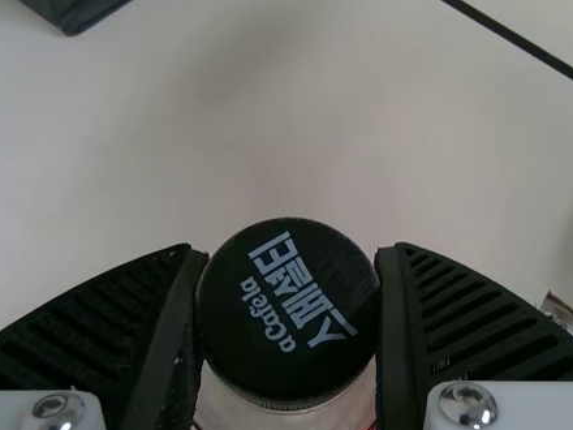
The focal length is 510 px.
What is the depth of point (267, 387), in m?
0.100
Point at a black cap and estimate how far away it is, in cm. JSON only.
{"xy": [289, 296], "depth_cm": 10.7}
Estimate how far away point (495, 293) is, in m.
0.102
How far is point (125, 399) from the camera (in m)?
0.076
